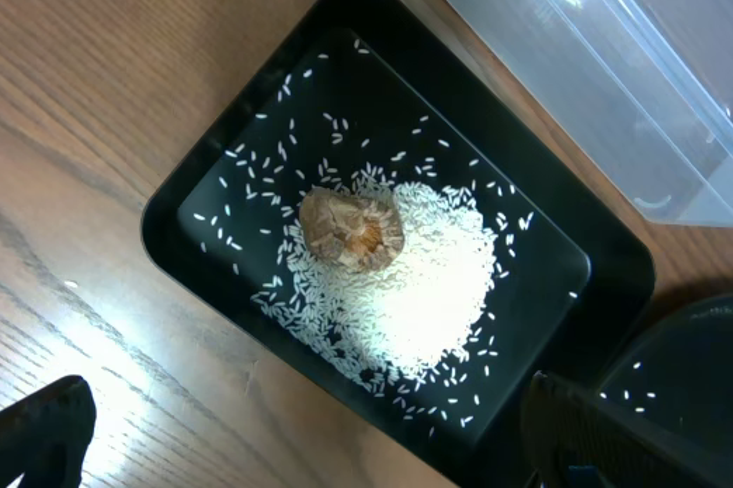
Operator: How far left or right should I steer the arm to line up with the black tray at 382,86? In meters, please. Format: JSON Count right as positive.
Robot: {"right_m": 0.046}
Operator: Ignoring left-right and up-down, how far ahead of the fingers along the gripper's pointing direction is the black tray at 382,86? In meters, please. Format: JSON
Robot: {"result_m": 0.224}
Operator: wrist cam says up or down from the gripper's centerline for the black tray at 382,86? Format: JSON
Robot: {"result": "up"}
